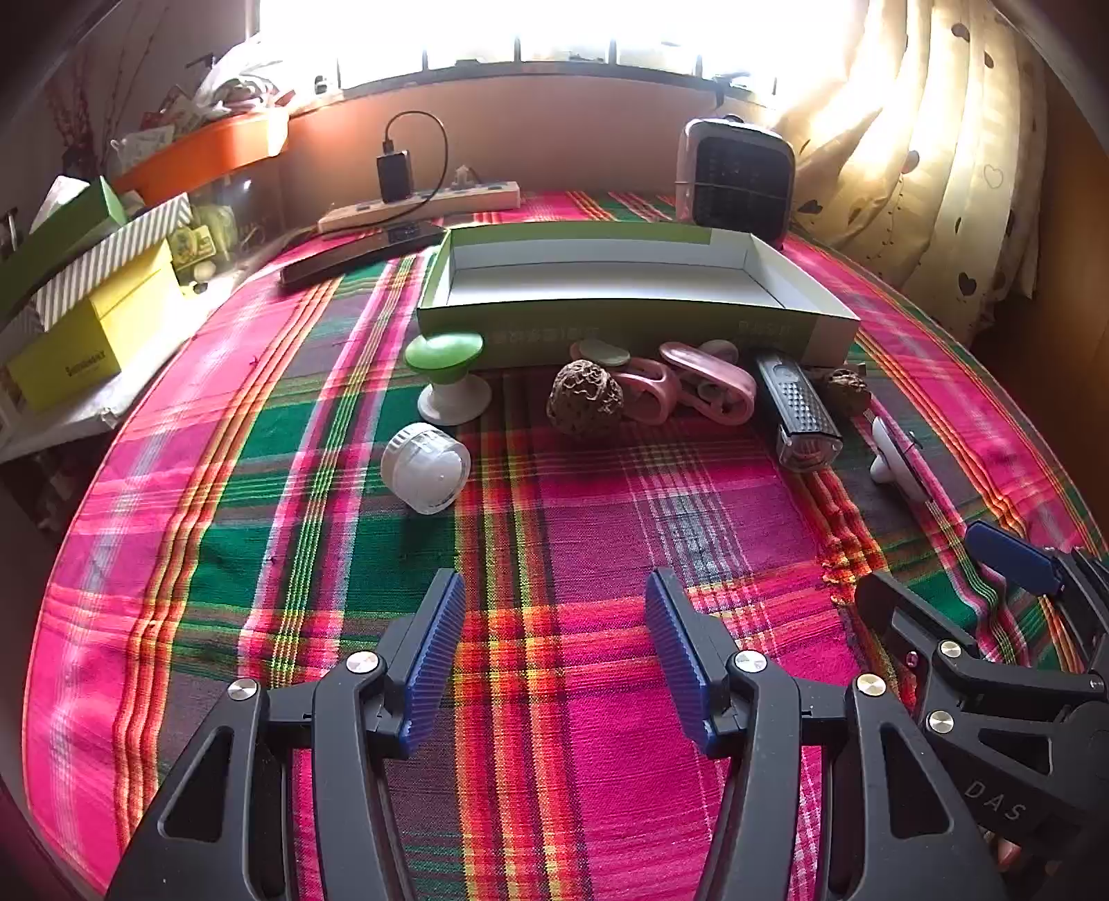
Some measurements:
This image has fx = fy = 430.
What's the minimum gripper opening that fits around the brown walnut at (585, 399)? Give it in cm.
2.8 cm
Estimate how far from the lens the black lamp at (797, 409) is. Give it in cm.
15.3 cm
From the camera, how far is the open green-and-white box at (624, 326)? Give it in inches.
7.4 in
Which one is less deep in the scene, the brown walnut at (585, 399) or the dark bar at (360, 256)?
the brown walnut
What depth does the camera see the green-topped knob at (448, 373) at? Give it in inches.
6.4 in
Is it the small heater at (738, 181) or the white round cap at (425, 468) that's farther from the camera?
the small heater
